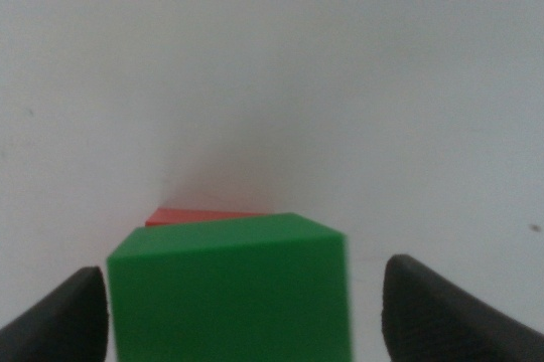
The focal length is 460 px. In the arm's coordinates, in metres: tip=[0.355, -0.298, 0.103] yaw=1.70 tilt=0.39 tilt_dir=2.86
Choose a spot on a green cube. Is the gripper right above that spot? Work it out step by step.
Green cube: at (230, 293)
Going straight down, the gripper lands at: (249, 299)
Gap right in the image ~ -0.006 m
Gap up in the image ~ 0.005 m
Image right, in the arm's axes = (cos(yaw), sin(yaw)) = (cos(1.70), sin(1.70)) = (-0.129, 0.992)
Image up, in the arm's axes = (-sin(yaw), cos(yaw)) = (-0.992, -0.129)
Move = gap right * image right + gap up * image up = -0.006 * (-0.129, 0.992) + 0.005 * (-0.992, -0.129) = (-0.004, -0.007) m
Goal = tip + move = (0.355, -0.298) + (-0.004, -0.007) = (0.351, -0.305) m
Distance to move = sqrt((-0.004)**2 + (-0.007)**2) = 0.008 m
Lined up (within 0.02 m)? 0.008 < 0.02, so yes
